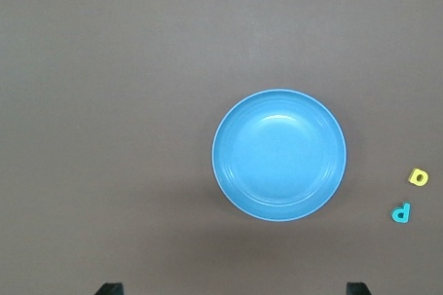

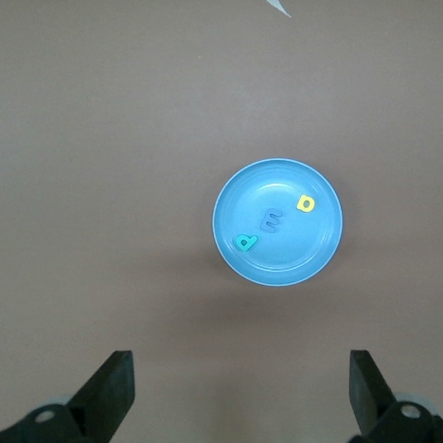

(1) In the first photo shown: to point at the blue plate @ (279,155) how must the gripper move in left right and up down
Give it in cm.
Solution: 3.8cm right, 1.6cm up
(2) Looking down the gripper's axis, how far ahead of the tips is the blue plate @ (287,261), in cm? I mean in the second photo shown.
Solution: ~41.8cm
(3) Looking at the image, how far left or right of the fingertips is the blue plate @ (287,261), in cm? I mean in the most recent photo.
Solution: 4.3cm right
